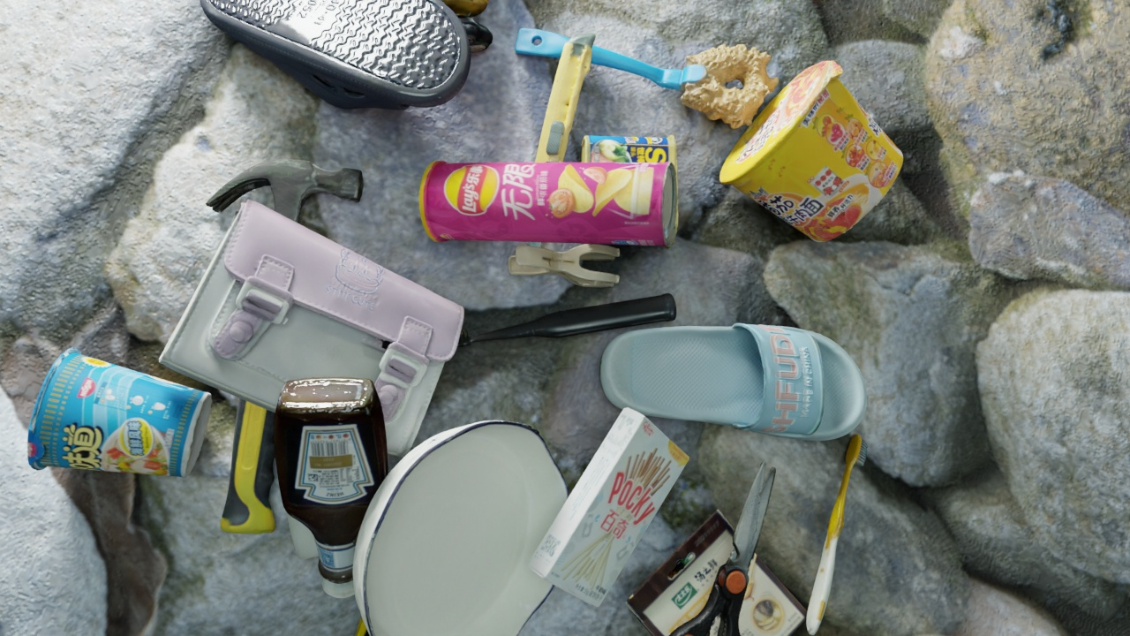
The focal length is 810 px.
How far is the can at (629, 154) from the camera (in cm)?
74.5
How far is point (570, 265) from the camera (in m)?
0.718
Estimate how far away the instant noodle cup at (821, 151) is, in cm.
73.6
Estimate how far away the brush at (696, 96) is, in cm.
77.4
